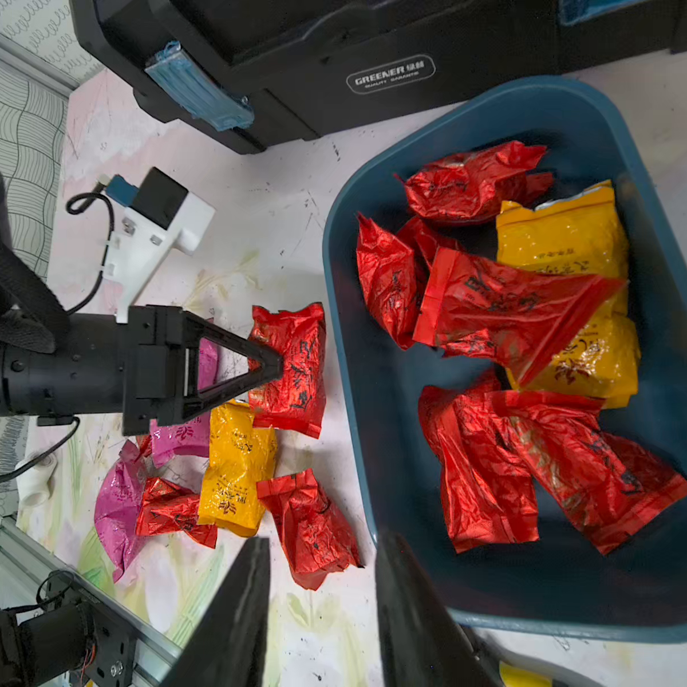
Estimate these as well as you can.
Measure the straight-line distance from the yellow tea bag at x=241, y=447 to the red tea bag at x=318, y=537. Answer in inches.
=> Around 3.6 inches, point to point.
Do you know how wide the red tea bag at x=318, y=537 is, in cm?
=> 4.7 centimeters
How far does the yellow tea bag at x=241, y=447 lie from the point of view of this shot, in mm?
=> 319 millimeters, roughly.
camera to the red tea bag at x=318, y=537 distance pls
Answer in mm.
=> Close to 280 millimeters.
